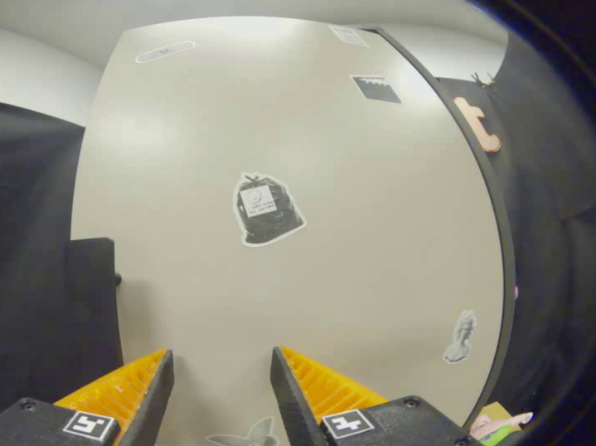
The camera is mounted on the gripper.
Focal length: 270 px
<question>How far away from the viewer does the door at pixel [298, 259] sit?
a) 16.4 cm
b) 42.7 cm
c) 26.4 cm
d) 10.2 cm</question>
<answer>a</answer>
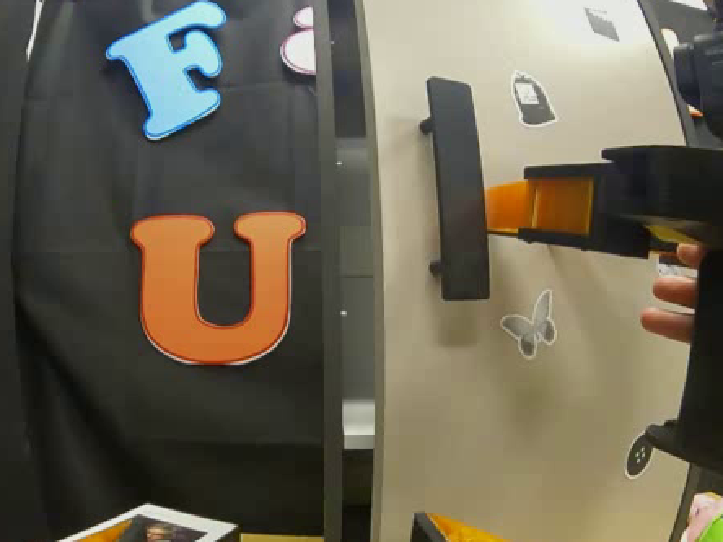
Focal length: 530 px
<question>How far away from the viewer does the spot at pixel [131, 269] sit?
a) 126.4 cm
b) 83.2 cm</question>
<answer>b</answer>
